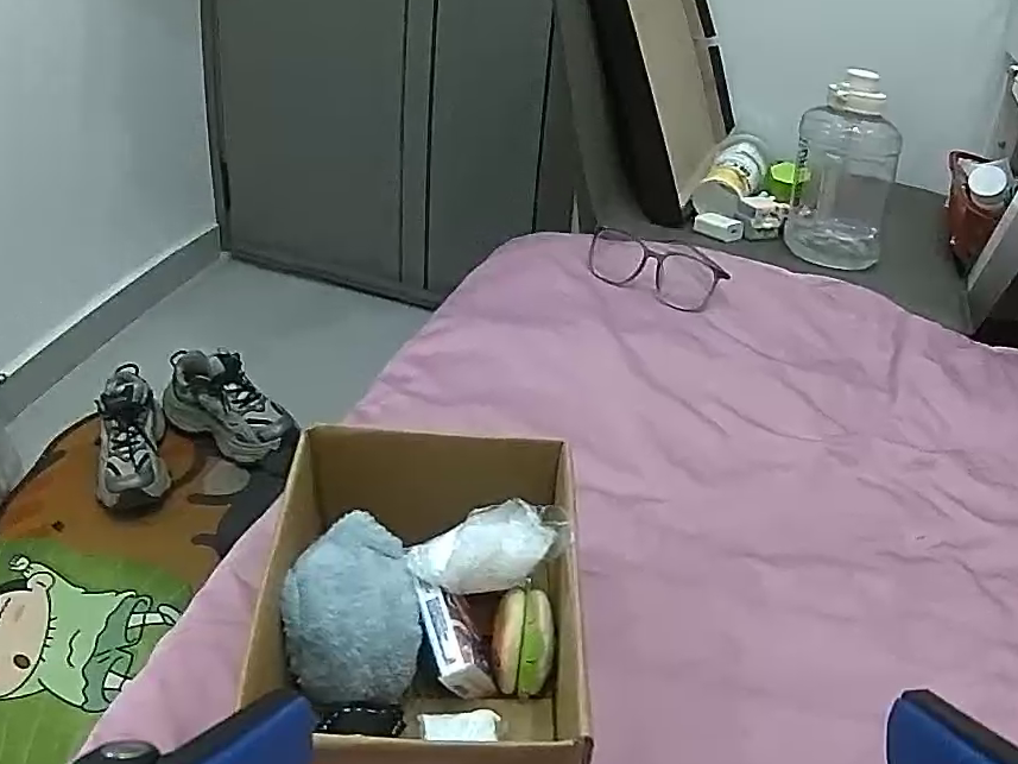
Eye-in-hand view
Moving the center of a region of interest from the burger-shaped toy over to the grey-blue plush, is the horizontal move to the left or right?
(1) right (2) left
(2) left
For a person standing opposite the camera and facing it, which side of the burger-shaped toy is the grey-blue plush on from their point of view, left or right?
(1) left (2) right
(2) right
